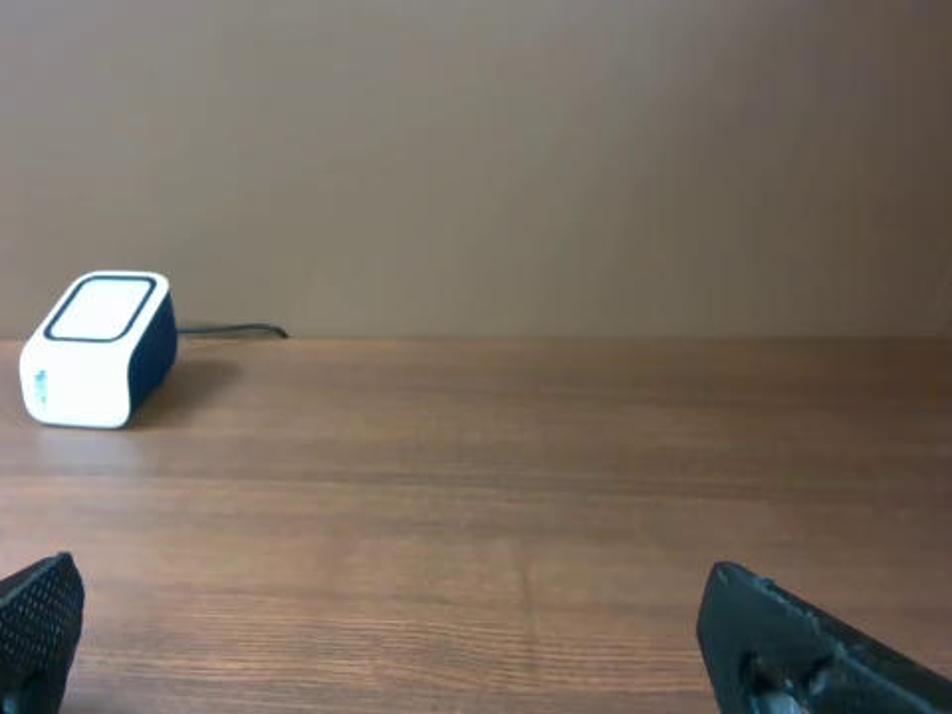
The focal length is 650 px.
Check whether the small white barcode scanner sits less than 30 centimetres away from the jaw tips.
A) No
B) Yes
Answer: A
